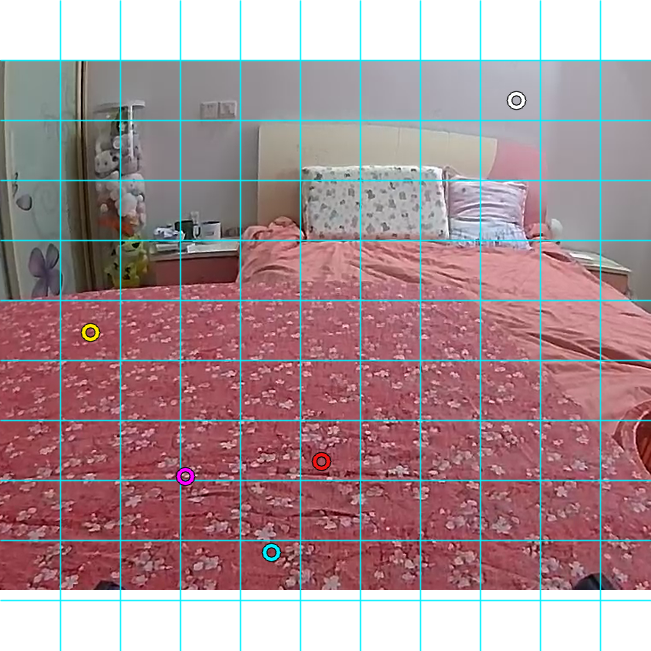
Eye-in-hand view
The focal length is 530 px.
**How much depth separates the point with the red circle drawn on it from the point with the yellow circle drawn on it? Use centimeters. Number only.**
22

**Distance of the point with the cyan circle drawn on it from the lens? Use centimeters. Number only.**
24

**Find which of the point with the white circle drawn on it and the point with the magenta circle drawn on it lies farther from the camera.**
point with the white circle drawn on it

